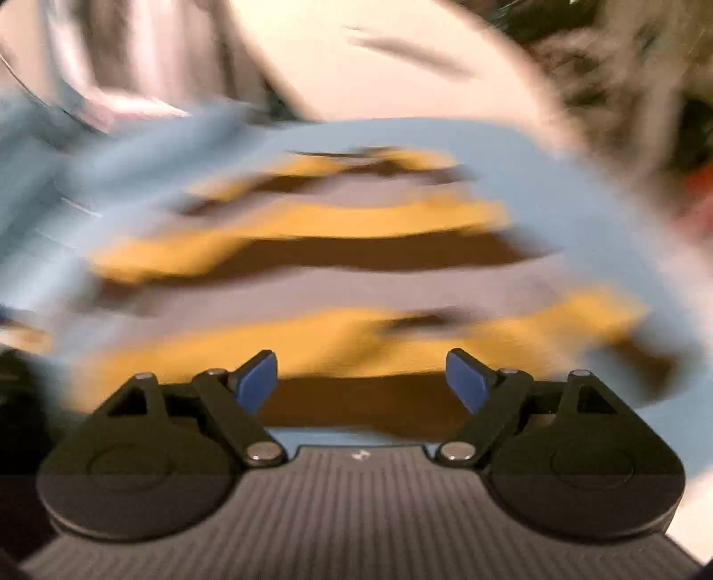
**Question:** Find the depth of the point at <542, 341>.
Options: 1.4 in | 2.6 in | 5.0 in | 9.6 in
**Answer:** 9.6 in

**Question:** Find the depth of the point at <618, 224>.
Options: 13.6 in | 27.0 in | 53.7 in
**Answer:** 13.6 in

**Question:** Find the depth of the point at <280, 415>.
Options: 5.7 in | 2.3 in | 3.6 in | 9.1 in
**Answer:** 9.1 in

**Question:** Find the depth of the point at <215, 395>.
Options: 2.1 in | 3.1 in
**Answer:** 3.1 in

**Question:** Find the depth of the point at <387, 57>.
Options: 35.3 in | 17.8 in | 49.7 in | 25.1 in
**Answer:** 35.3 in

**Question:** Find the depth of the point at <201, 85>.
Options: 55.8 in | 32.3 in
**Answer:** 55.8 in

